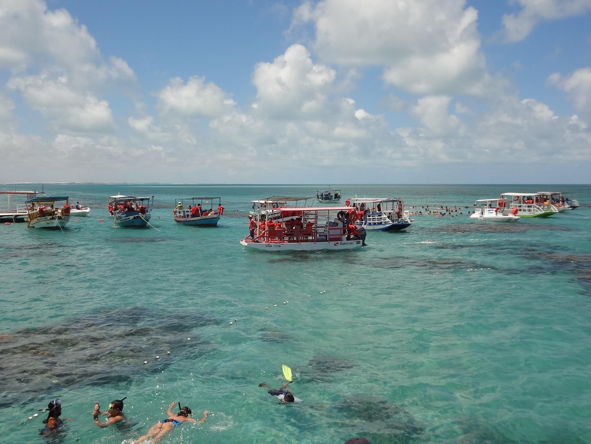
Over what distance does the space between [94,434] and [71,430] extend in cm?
60

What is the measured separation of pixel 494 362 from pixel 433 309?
515 centimetres

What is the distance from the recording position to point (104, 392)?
10.8m

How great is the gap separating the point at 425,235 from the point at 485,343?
29899mm

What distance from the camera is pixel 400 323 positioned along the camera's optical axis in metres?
16.0

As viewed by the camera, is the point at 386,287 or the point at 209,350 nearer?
the point at 209,350

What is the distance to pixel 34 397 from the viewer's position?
34.7ft

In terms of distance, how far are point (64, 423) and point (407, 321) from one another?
474 inches

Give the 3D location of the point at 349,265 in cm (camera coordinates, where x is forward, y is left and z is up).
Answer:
(2736, -366, -295)

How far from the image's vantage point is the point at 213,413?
10070 mm

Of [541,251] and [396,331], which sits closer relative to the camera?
[396,331]

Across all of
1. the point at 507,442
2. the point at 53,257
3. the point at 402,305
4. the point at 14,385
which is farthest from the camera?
the point at 53,257

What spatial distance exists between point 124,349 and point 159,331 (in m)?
1.77

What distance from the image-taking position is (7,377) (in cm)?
1148

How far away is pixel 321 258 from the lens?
29.7m

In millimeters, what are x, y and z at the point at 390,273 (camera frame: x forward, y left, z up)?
(25016, -5849, -3160)

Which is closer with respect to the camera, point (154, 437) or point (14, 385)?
point (154, 437)

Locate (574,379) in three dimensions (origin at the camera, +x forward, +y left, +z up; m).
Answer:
(11.65, -8.03, -4.52)

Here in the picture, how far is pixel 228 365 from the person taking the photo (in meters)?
12.5

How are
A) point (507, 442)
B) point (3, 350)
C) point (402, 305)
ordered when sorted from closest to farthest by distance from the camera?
point (507, 442), point (3, 350), point (402, 305)

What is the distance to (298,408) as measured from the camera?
10.2 metres

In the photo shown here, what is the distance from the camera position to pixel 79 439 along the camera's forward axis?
9.05m

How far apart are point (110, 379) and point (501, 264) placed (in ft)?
81.2
